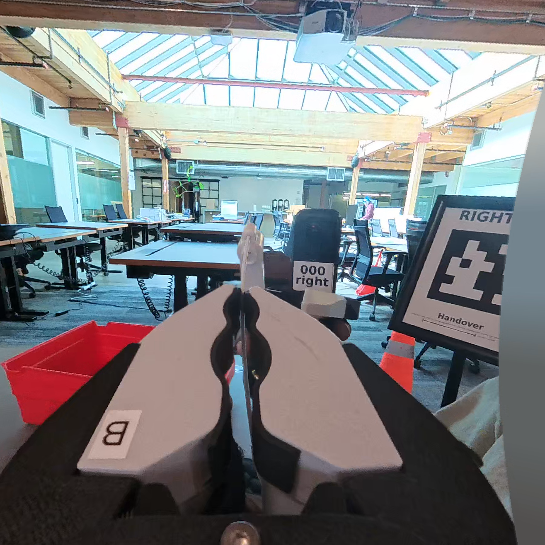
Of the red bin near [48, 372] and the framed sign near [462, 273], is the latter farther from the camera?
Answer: yep
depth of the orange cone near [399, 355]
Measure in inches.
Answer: 57.4
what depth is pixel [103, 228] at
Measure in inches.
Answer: 166.2
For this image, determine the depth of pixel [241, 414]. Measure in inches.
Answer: 20.3
